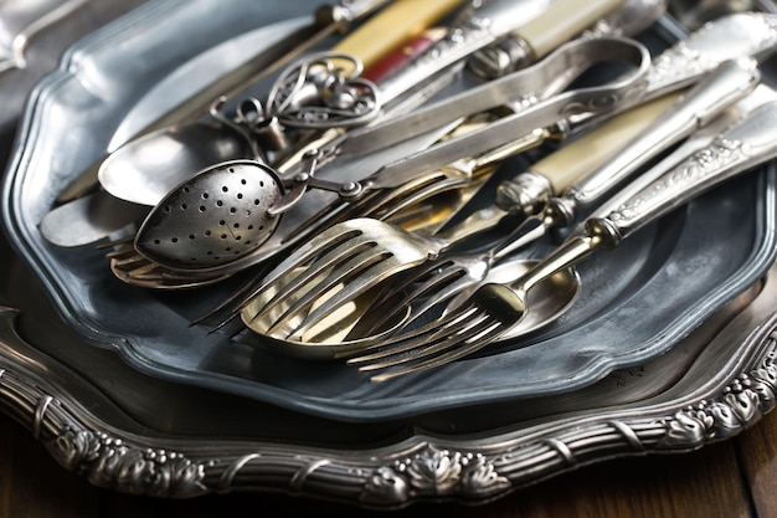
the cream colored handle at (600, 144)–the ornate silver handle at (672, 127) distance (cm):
2
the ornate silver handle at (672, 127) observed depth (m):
0.50
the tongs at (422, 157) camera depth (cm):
48
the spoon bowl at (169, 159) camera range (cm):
49
